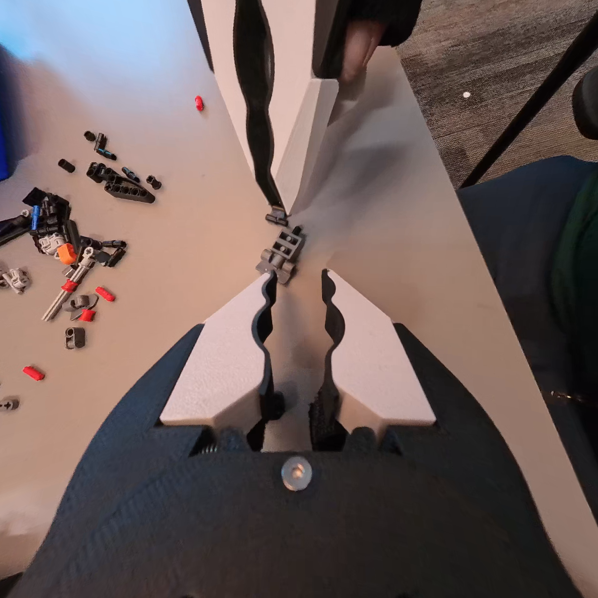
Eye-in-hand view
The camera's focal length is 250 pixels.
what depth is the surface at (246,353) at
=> 81 millimetres
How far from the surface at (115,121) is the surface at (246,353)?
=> 261 millimetres
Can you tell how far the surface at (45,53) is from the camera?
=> 246 millimetres
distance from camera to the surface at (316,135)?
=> 108 millimetres
